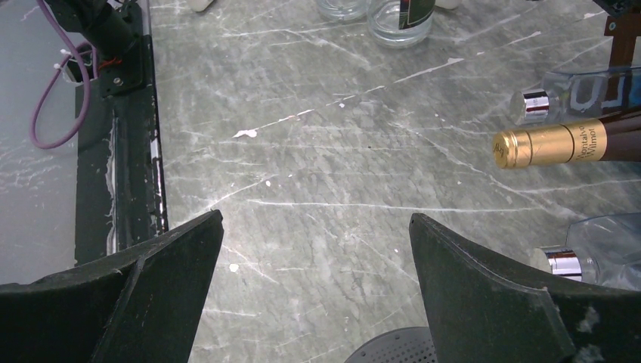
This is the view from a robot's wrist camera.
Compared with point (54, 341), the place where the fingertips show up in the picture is higher.
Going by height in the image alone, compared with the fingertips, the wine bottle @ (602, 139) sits higher.
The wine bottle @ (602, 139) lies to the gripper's right.
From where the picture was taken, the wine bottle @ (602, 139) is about 213 millimetres away.
